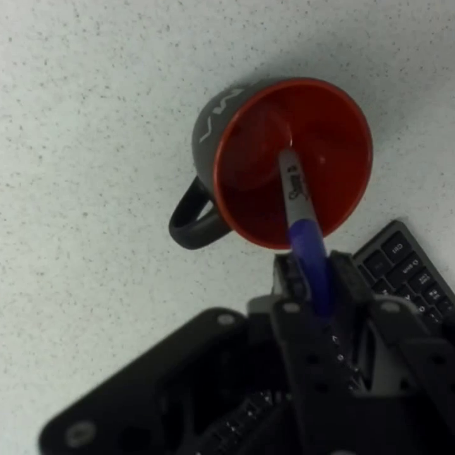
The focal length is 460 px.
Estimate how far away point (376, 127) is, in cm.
34.4
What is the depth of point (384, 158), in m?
0.355
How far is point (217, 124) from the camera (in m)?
0.234
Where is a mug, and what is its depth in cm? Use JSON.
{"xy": [273, 114], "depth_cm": 29.2}
